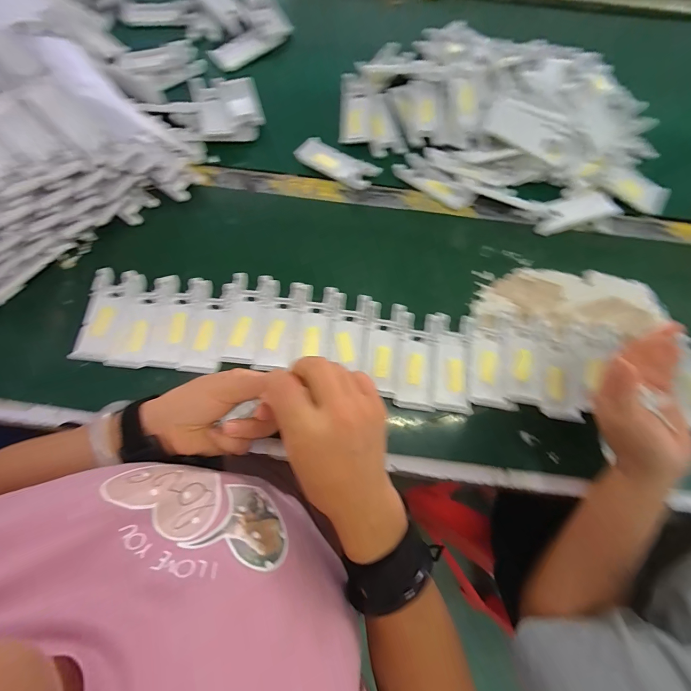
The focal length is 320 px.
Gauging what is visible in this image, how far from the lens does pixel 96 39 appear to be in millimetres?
495

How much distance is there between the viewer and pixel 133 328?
1.202 ft

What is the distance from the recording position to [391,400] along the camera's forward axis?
0.341 meters

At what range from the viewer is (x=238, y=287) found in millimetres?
378

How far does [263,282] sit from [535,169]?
382 millimetres

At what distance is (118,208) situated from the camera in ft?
1.308

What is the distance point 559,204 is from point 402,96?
10.75 inches

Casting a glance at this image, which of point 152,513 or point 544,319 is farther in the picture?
point 544,319

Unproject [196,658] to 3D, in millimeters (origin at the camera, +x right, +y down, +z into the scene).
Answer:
(-75, 157, 163)

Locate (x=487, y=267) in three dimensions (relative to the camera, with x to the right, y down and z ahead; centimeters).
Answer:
(17.3, -9.6, 39.6)

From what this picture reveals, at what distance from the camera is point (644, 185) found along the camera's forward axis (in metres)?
0.429

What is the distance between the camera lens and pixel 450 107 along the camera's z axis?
428 mm

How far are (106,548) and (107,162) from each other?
383 mm

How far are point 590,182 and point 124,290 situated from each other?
601mm

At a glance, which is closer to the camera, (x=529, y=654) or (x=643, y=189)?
(x=529, y=654)

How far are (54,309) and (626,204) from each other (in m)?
0.735

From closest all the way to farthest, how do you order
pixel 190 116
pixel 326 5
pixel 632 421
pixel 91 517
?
pixel 91 517 < pixel 632 421 < pixel 190 116 < pixel 326 5

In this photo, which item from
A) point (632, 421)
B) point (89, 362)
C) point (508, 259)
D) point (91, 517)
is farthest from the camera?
point (508, 259)

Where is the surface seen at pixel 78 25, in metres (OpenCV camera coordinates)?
(-0.398, -0.476, 0.483)

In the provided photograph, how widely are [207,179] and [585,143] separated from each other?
19.45 inches

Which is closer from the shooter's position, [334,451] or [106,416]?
[334,451]

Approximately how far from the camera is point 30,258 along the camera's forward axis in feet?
1.220

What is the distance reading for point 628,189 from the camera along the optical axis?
0.426 metres
